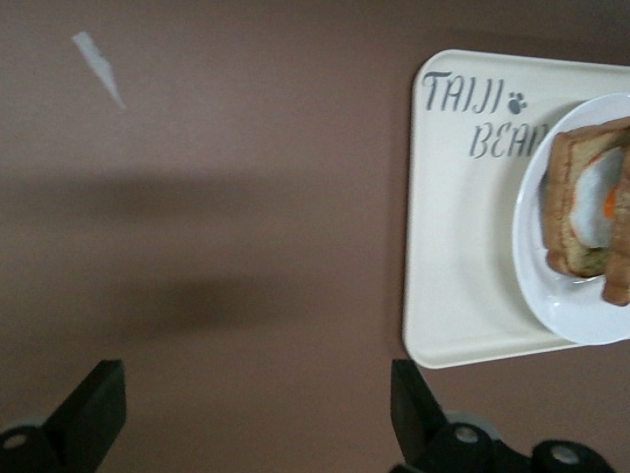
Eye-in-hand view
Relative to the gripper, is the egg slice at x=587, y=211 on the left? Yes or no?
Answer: no
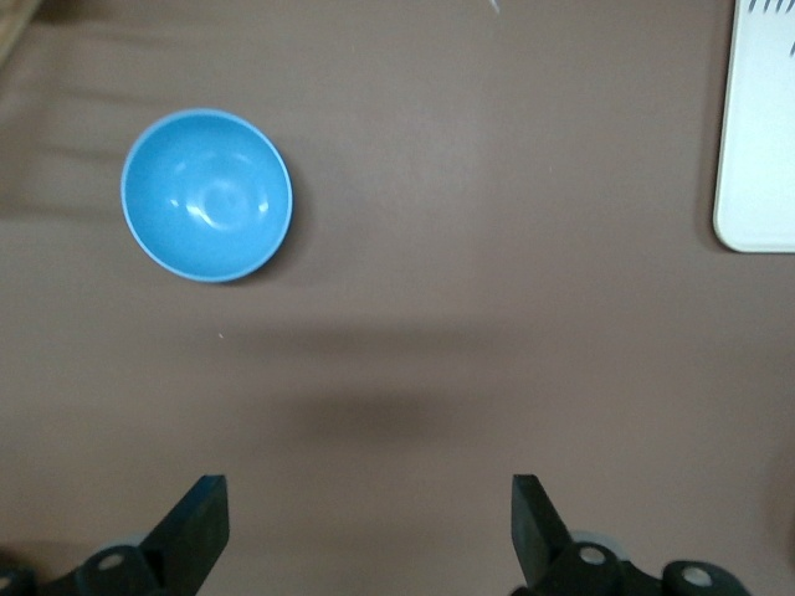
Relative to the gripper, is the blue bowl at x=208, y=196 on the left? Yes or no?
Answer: yes
